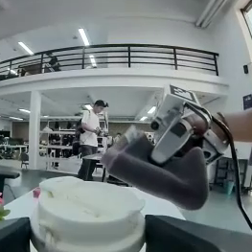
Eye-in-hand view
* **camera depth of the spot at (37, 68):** 4.1 m
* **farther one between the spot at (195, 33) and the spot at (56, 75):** The spot at (195, 33)
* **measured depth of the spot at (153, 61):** 4.2 m
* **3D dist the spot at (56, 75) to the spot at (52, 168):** 2.9 m
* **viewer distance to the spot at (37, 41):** 5.6 m
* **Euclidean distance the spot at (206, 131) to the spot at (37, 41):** 7.8 m
